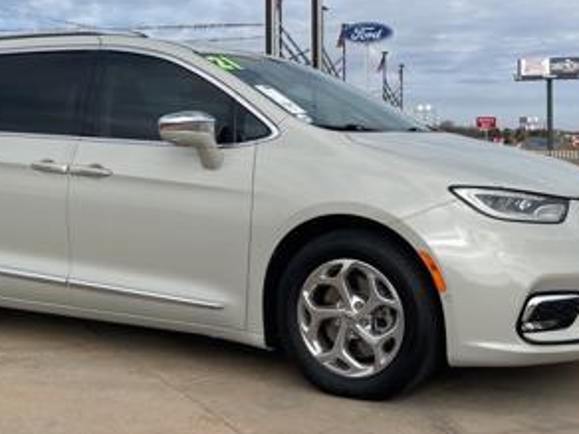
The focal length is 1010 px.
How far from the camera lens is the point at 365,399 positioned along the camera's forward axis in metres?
4.71

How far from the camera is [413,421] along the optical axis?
4.51 m

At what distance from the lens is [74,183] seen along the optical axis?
538 centimetres

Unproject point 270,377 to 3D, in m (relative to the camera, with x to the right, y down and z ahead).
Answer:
(-0.10, 0.80, 5.16)

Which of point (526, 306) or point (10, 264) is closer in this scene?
point (526, 306)

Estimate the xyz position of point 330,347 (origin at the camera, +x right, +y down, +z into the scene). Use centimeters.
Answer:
(18, 60, 477)

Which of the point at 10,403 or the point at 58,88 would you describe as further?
the point at 58,88

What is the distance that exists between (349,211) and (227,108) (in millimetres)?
927

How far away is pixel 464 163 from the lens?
475cm

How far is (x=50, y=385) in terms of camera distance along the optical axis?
197 inches

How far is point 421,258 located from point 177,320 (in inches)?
53.2

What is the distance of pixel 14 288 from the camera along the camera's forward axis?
5.67 metres

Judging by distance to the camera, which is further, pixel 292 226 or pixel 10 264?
pixel 10 264

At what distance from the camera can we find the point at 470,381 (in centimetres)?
518

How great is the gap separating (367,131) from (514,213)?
966 millimetres

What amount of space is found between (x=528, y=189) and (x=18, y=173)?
2776 mm

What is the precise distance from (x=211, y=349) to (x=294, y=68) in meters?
1.68

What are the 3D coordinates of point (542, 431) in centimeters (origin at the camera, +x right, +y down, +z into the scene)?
(107, 91, 448)

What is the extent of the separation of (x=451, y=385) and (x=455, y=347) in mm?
641

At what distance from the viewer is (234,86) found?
5096 millimetres

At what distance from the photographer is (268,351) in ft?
18.4
